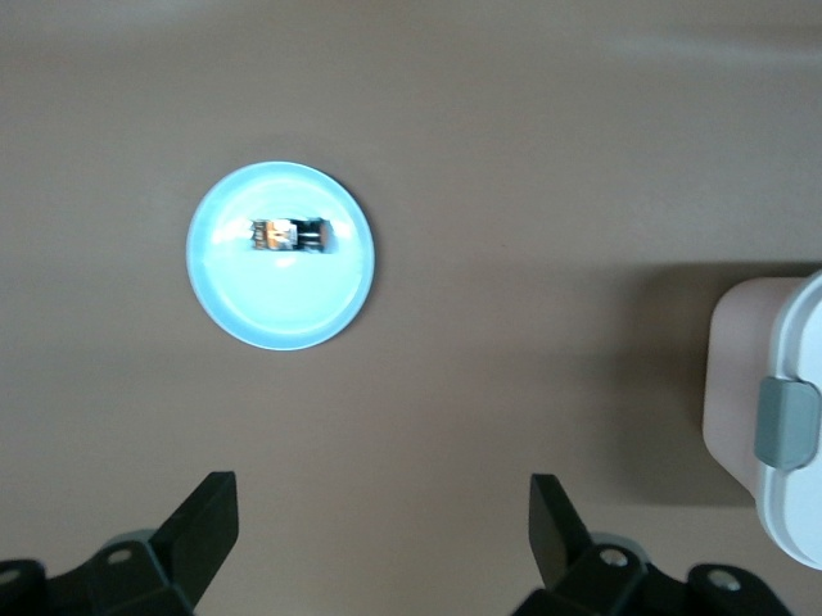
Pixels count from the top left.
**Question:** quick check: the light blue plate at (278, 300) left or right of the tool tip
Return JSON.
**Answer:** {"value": "left"}

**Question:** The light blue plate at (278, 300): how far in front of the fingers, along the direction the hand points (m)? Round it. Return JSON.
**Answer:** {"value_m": 0.35}

